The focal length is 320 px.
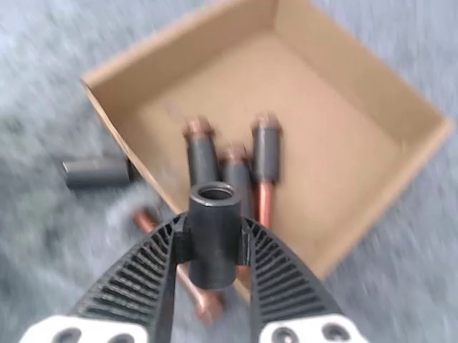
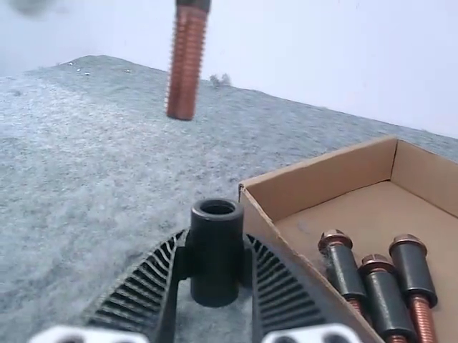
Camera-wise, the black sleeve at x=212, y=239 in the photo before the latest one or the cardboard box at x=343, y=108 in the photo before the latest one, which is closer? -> The black sleeve
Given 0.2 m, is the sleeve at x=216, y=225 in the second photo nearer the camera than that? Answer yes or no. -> Yes
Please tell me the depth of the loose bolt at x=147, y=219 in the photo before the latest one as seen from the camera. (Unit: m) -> 0.189 m
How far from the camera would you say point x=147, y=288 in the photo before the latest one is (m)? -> 0.087 m
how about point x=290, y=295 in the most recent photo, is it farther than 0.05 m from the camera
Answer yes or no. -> Yes
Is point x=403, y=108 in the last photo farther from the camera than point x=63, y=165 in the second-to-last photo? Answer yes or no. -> Yes
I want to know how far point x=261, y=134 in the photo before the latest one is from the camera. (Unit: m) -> 0.203 m
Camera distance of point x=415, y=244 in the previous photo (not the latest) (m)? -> 0.201 m
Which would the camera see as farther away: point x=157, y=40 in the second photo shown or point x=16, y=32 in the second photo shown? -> Point x=16, y=32 in the second photo shown
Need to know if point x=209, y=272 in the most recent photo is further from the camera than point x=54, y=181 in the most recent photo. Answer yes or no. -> No
